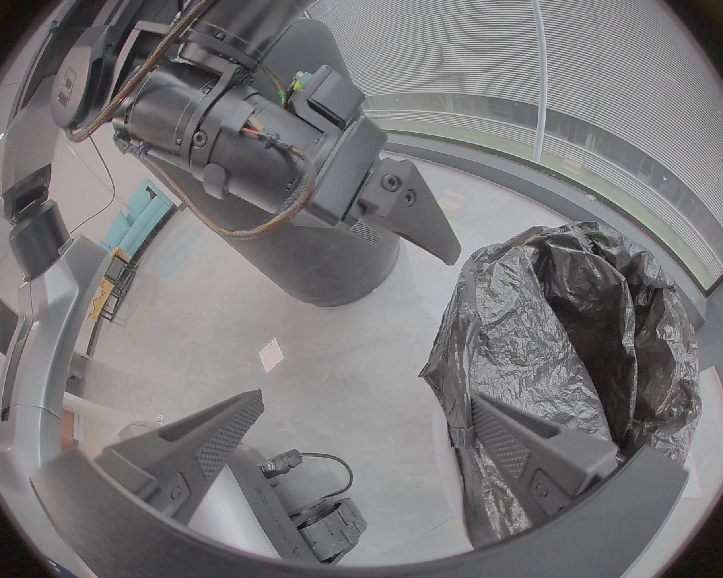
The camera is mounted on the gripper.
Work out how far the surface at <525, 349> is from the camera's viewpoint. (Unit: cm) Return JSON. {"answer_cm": 11.6}
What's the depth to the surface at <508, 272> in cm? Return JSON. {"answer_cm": 12.3}
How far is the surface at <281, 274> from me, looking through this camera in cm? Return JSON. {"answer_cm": 32.5}
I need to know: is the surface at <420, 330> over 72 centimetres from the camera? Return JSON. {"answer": false}
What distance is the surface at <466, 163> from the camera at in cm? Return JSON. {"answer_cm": 50.9}
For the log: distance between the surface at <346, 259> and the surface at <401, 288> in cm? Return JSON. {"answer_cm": 14.5}
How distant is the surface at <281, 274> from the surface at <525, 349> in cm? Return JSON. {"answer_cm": 32.8}
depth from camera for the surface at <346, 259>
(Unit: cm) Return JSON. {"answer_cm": 32.1}
